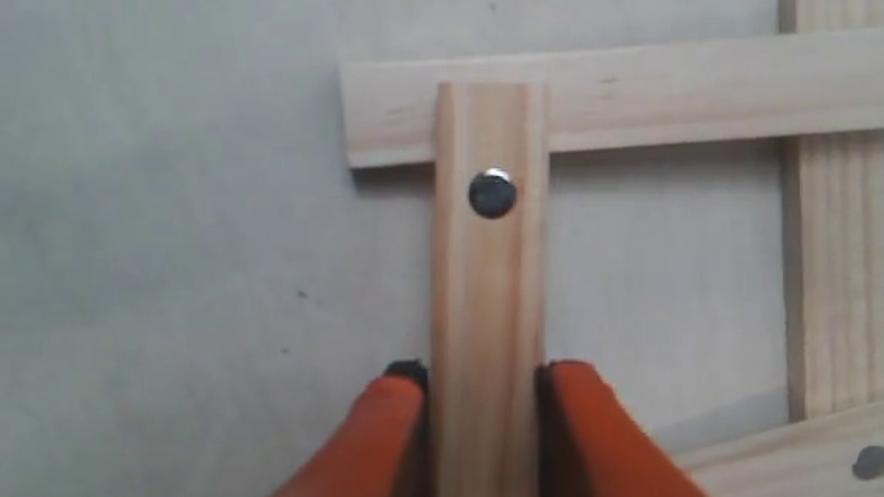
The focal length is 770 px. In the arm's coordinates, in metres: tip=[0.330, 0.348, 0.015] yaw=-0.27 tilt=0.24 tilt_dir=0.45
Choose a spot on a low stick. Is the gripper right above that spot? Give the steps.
Low stick: at (823, 461)
Spot straight below the gripper: (490, 418)
Gap right in the image ≈ 0.070 m
Gap up in the image ≈ -0.022 m
Image right, in the arm's axes = (cos(yaw), sin(yaw)) = (cos(-0.27), sin(-0.27)) = (0.964, -0.267)
Image up, in the arm's axes = (-sin(yaw), cos(yaw)) = (0.267, 0.964)
Move = gap right · image right + gap up · image up = 0.070 · (0.964, -0.267) + (-0.022) · (0.267, 0.964) = (0.062, -0.040) m
Goal = tip + move = (0.330, 0.348) + (0.062, -0.040) = (0.392, 0.308) m
Length of the move = √(0.062² + (-0.040)²) = 0.074 m
Lined up (within 0.02 m)? 0.074 ≥ 0.02, so no
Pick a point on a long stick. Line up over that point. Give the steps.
Long stick: at (668, 91)
Spot straight below the gripper: (490, 418)
Gap right in the image ≈ 0.032 m
Gap up in the image ≈ 0.050 m
Image right, in the arm's axes = (cos(yaw), sin(yaw)) = (cos(-0.27), sin(-0.27)) = (0.964, -0.267)
Image up, in the arm's axes = (-sin(yaw), cos(yaw)) = (0.267, 0.964)
Move = gap right · image right + gap up · image up = 0.032 · (0.964, -0.267) + 0.050 · (0.267, 0.964) = (0.044, 0.040) m
Goal = tip + move = (0.330, 0.348) + (0.044, 0.040) = (0.374, 0.388) m
Length of the move = √(0.044² + 0.040²) = 0.059 m
Lined up before moving (within 0.02 m)? 0.059 ≥ 0.02, so no
